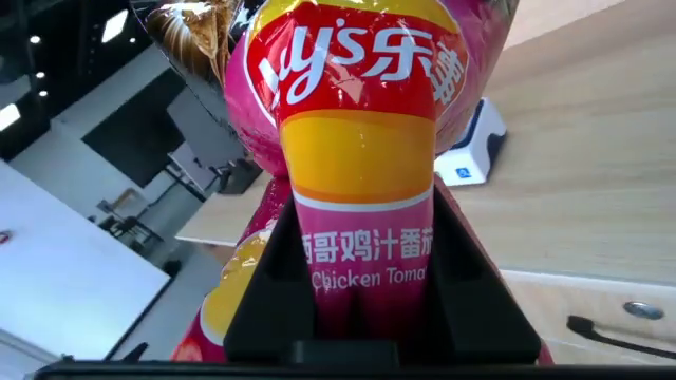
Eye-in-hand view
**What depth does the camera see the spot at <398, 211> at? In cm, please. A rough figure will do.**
7 cm

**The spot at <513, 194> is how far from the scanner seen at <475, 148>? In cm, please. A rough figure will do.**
8 cm

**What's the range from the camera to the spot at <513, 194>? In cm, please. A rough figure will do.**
41 cm

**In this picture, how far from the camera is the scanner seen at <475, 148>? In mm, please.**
449 mm

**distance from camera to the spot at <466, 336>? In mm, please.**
63 mm

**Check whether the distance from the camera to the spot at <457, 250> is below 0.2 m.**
yep

